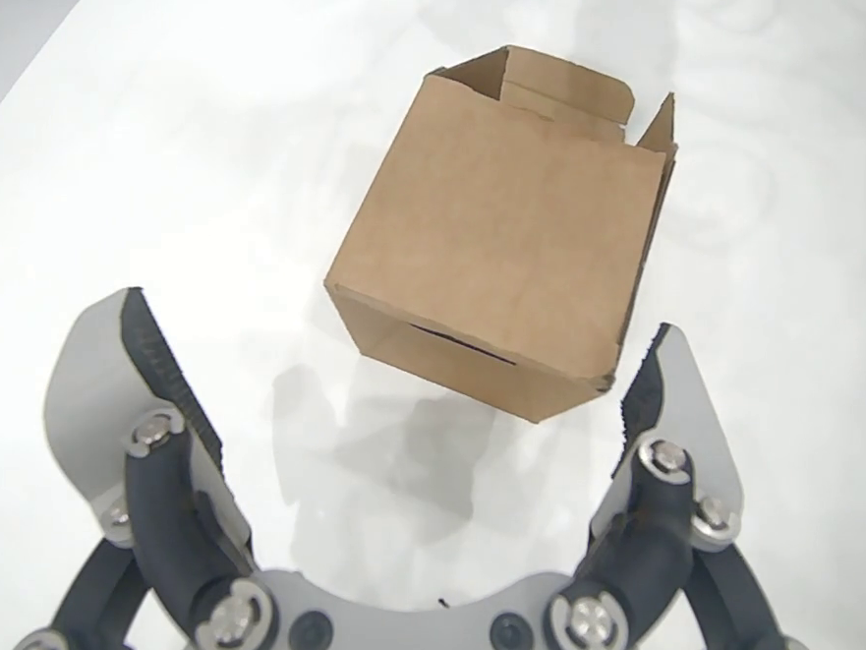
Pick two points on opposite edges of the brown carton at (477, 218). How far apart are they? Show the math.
Physical size: about 8.0 cm
Edge pixels: (370, 184), (641, 271)
Size in pixels = sqrt((641 - 370)^2 + (271 - 184)^2) = 285 px
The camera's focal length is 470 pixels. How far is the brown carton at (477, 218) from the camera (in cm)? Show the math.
Distance = focal length * physical size / size in pixels = 470 * 8.0 / 285 = 13.2 cm
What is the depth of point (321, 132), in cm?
24.1
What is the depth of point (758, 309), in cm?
21.1
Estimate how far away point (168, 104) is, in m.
0.247
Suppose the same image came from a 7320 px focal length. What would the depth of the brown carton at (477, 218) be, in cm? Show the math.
Distance = focal length * physical size / size in pixels = 7320 * 8.0 / 285 = 205.5 cm
